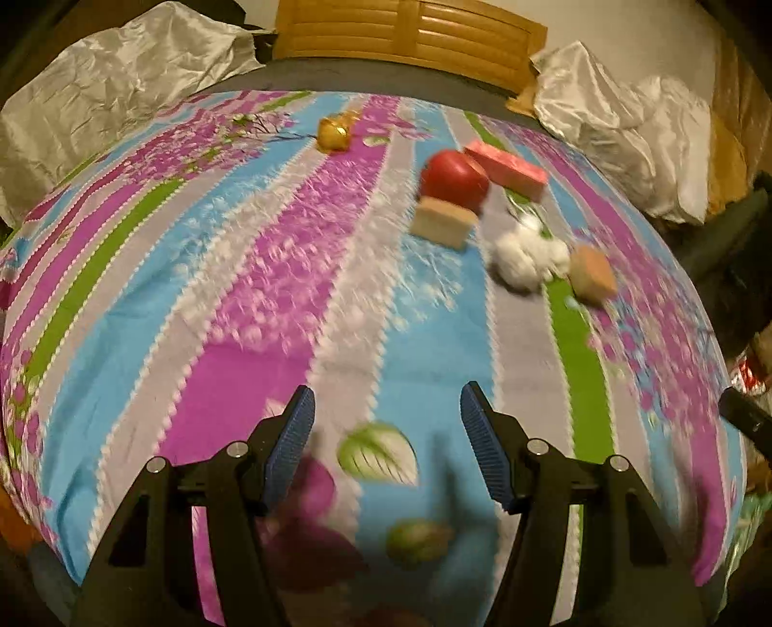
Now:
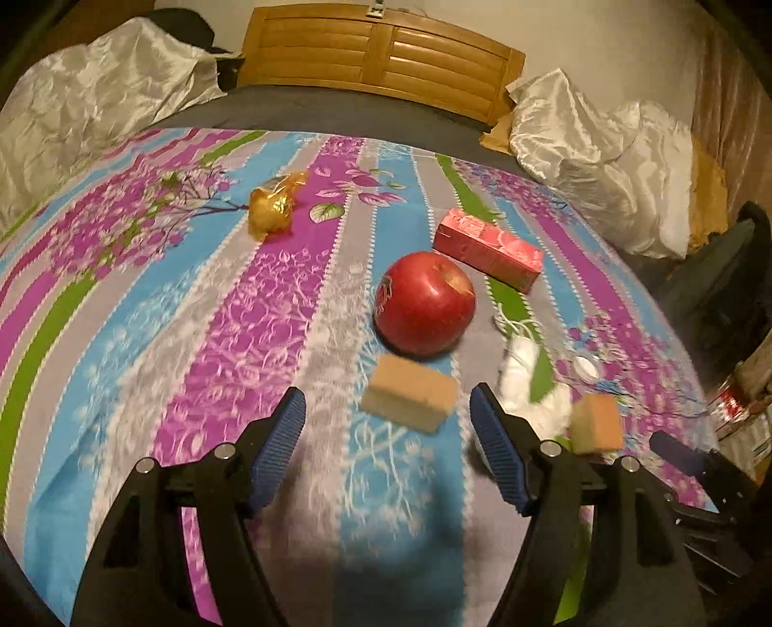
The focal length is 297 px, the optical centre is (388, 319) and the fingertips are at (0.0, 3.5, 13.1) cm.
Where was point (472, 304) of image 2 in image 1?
[487, 182]
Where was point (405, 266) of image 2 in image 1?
[437, 158]
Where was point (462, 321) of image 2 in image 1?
[479, 188]
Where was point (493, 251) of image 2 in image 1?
[507, 168]
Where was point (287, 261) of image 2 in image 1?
[349, 165]
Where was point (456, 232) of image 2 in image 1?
[477, 154]
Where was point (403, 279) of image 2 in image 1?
[437, 162]
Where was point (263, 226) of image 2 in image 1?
[328, 145]
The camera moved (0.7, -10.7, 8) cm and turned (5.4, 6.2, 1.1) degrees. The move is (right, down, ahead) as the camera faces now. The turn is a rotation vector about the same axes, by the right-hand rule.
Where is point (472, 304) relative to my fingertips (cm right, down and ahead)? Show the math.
Same point in image 1: (487, 182)
Lens distortion: too large to triangulate
Depth ≈ 21.9 cm
Right of the camera ≈ 6.4 cm
Down from the camera ≈ -1.2 cm
Offset = (right, down, depth) - fingertips = (6.4, -1.2, 21.9) - (0.0, 3.5, 13.1) = (6.4, -4.7, 8.8) cm
Would closing now pinch that exact spot? no
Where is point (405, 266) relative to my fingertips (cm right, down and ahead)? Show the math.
Same point in image 1: (437, 158)
Lens distortion: too large to triangulate
Depth ≈ 21.2 cm
Right of the camera = (x - centre x) × depth / focal length = (405 - 388) × 21.2 / 297 = 1.2 cm
Down from the camera = (y - centre y) × depth / focal length = (266 - 319) × 21.2 / 297 = -3.8 cm
Offset = (right, down, depth) - fingertips = (1.2, -3.8, 21.2) - (0.0, 3.5, 13.1) = (1.2, -7.3, 8.1) cm
Would closing now pinch that exact spot? no
